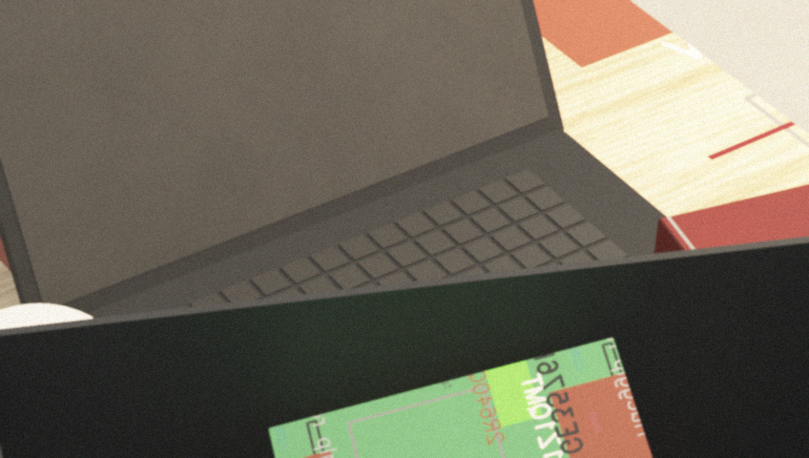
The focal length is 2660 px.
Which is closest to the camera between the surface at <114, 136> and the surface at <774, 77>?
the surface at <114, 136>
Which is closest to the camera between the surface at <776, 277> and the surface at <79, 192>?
the surface at <776, 277>
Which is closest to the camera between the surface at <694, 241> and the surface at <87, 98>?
the surface at <694, 241>
